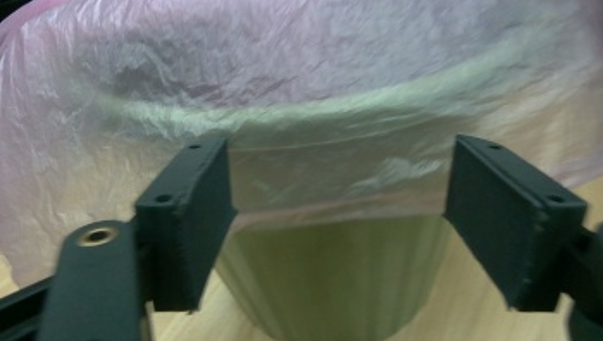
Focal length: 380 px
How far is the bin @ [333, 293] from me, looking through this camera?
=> 20.0 centimeters.
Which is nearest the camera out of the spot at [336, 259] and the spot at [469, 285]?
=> The spot at [336, 259].
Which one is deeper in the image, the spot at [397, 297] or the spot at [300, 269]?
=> The spot at [397, 297].
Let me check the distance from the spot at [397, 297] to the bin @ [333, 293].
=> 4.4 centimeters.
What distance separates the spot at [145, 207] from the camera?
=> 7.3 centimeters.
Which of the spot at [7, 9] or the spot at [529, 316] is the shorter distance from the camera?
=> The spot at [529, 316].
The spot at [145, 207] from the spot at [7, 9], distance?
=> 205.7 centimeters.
